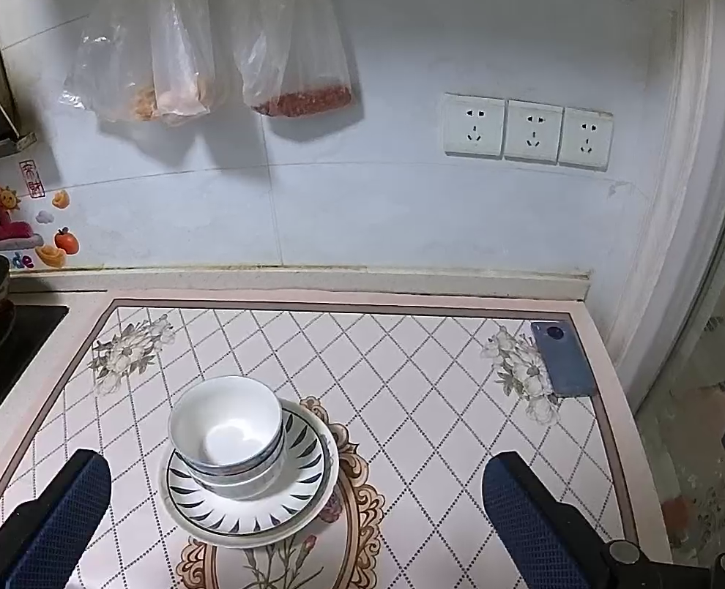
What's nearer the camera in this picture, the spot at pixel (508, 557) or the spot at pixel (462, 112)? Tell me briefly.
=> the spot at pixel (508, 557)
Tell me how far into the scene the spot at pixel (438, 207) sits, measured from the camera. Answer in a sentence.
=> The camera is 70.4 centimeters from the spot at pixel (438, 207).
Which is nearer to us in this shot, the spot at pixel (361, 134) or the spot at pixel (336, 275)? Answer in a sentence.
=> The spot at pixel (361, 134) is closest.
When you look at this picture and think about how far things are from the camera, which would you say is nearer, the spot at pixel (14, 396) or the spot at pixel (594, 494)? Answer in a sentence.
=> The spot at pixel (594, 494) is closer.
Measure the spot at pixel (361, 134) to the spot at pixel (594, 494), straight line. Tell me briefly.
=> Just about 58.3 centimeters.
If you measured straight from the spot at pixel (438, 207) to the spot at pixel (462, 112) with a ruler, what would you get? Answer in a sentence.
=> The distance is about 16.0 centimeters.
I want to know how far the spot at pixel (14, 396) is from the spot at pixel (508, 557). Tell me briefly.
=> ~77.9 centimeters
